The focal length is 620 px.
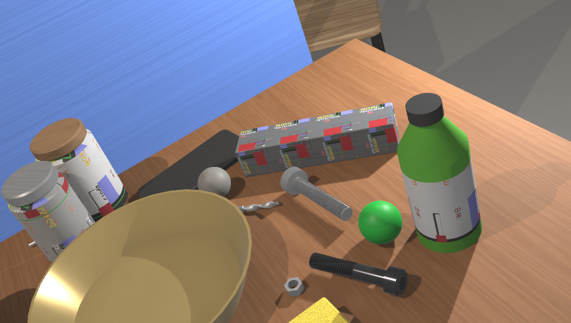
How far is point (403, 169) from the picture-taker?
0.55 metres

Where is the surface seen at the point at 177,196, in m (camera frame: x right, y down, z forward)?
(-0.124, 0.040, 0.713)

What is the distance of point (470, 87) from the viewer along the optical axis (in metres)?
2.33

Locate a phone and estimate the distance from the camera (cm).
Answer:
(194, 165), 81.0 cm

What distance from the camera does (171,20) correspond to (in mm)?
1028

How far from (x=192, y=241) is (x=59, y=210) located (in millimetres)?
148

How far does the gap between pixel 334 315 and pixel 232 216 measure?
177 mm

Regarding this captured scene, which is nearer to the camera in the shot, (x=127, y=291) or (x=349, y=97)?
(x=127, y=291)

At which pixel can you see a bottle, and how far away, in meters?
[438,177], 0.527 meters

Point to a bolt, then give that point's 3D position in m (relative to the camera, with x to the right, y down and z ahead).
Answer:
(363, 272), at (0.072, 0.102, 0.573)

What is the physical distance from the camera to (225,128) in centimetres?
87.1

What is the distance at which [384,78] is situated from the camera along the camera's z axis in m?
0.85

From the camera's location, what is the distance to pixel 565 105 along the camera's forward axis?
2.10 m

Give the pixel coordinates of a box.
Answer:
(318, 140)

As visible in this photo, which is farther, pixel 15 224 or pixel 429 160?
pixel 15 224

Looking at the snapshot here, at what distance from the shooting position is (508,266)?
1.816 feet

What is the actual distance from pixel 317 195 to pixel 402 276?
5.71 inches

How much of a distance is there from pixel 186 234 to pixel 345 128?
0.717ft

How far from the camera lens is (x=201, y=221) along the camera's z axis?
0.71 m

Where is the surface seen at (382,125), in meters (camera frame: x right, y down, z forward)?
(0.109, -0.040, 0.699)

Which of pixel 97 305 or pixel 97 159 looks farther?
pixel 97 159
